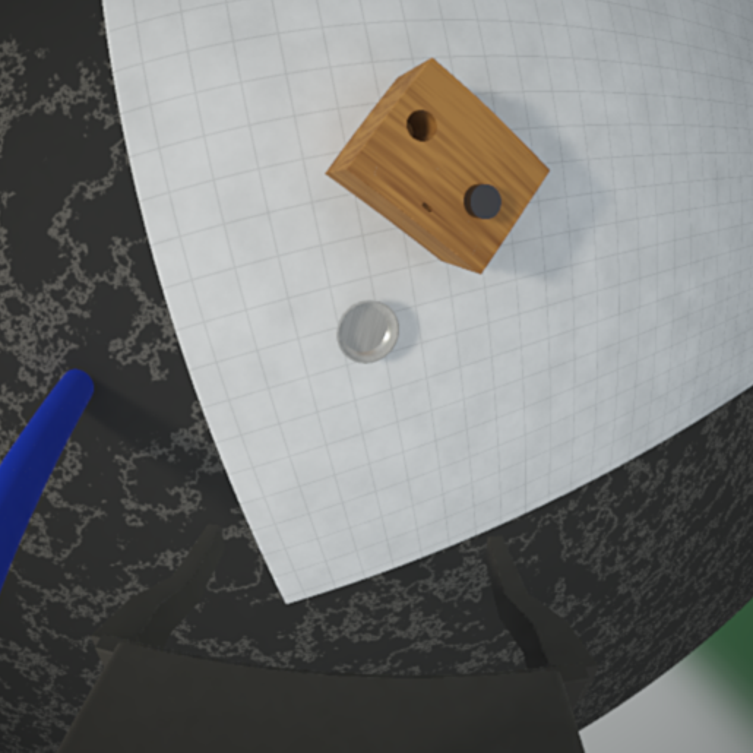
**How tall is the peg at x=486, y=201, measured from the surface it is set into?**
12 millimetres

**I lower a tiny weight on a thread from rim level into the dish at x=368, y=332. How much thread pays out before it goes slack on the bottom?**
12 millimetres

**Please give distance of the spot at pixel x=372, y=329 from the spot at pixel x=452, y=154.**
178 millimetres

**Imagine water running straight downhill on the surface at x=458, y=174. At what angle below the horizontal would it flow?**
0°

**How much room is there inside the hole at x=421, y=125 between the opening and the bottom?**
48 millimetres

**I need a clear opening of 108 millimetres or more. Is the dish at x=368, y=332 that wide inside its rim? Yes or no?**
no

